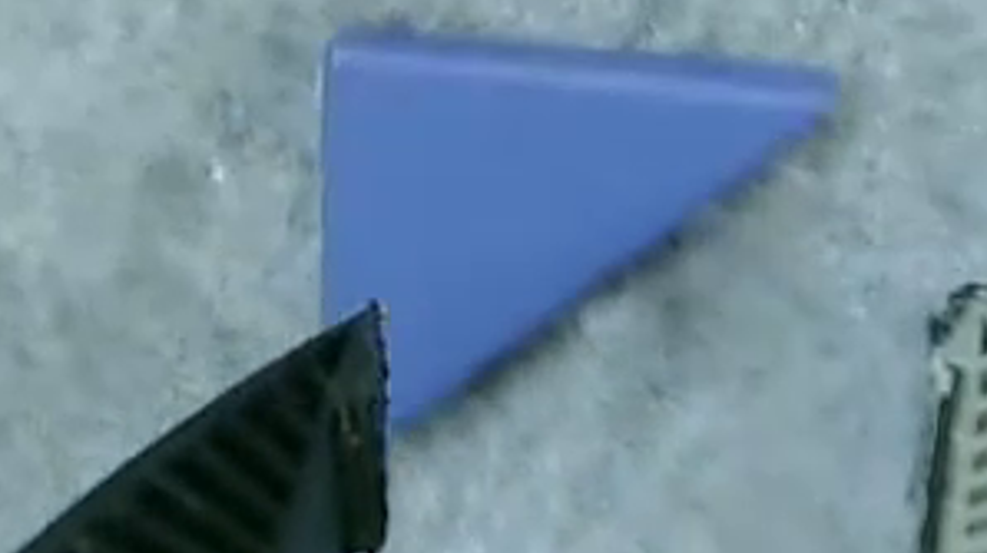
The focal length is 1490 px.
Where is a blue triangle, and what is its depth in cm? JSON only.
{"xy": [505, 173], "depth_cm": 14.3}
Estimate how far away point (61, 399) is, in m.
0.164
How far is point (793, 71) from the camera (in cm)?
14.0
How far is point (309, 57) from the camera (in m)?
0.147
